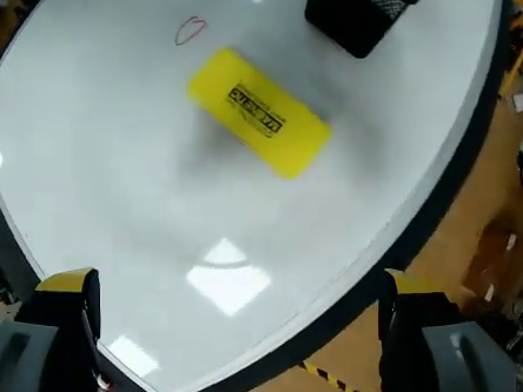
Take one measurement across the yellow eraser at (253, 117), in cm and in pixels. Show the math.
Real size ≈ 4.8 cm
Edge pixels: (237, 135), (280, 88)
Size in the image = sqrt((280 - 237)^2 + (135 - 88)^2) = 64 px
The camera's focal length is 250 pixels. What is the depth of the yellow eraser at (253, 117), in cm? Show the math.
Depth = focal length * real size / size in the image = 250 * 4.8 / 64 = 18.8 cm
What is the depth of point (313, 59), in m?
0.198
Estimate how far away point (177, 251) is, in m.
0.208
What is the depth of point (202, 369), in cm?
20.2
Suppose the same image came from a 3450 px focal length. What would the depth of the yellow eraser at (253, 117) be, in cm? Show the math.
Depth = focal length * real size / size in the image = 3450 * 4.8 / 64 = 258.8 cm
